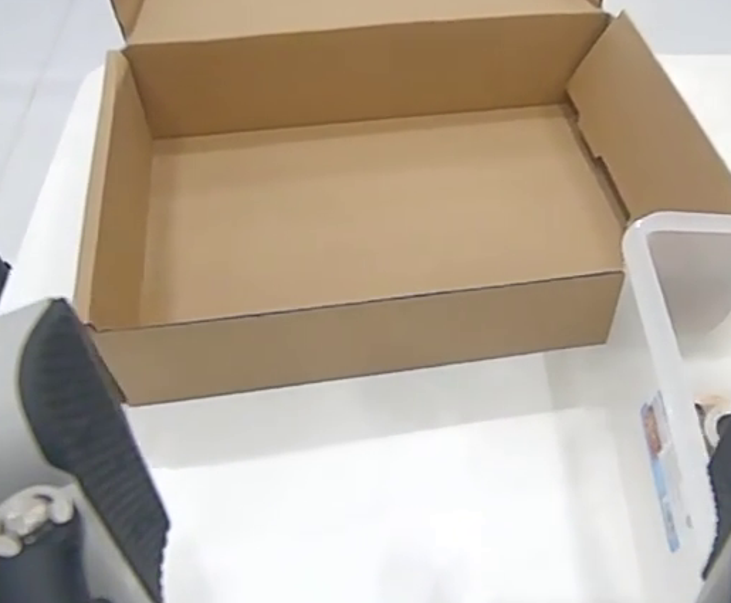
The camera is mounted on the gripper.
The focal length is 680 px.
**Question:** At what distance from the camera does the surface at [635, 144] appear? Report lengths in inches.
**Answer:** Depth: 16.0 inches.

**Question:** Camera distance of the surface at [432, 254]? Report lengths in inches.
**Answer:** It's 15.5 inches away.

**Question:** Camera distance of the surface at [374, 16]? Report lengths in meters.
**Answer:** Roughly 0.455 meters.

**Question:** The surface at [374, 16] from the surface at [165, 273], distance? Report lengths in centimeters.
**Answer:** Roughly 22.2 centimeters in a straight line.

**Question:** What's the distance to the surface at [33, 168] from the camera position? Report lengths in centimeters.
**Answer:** It's about 131.8 centimeters away.

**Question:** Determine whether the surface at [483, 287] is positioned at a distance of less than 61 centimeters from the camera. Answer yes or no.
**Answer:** Yes.

